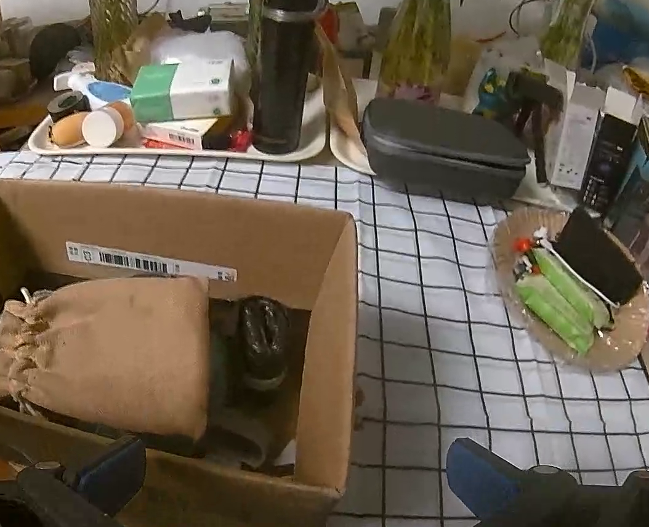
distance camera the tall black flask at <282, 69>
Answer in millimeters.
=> 526 millimeters
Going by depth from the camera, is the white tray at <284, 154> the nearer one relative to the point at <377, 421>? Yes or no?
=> No
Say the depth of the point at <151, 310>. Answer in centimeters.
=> 25.5 centimeters
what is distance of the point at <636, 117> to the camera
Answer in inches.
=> 20.0 inches
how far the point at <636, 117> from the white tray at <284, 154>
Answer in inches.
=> 19.4 inches
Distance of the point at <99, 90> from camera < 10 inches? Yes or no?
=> No
